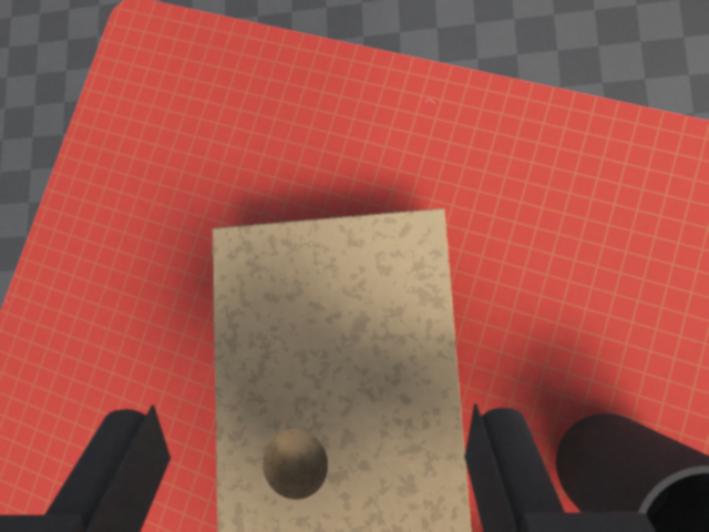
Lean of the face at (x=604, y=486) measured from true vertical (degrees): 0
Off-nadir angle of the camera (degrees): 10
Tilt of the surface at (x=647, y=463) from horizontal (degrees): 90
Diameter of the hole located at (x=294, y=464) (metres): 0.02
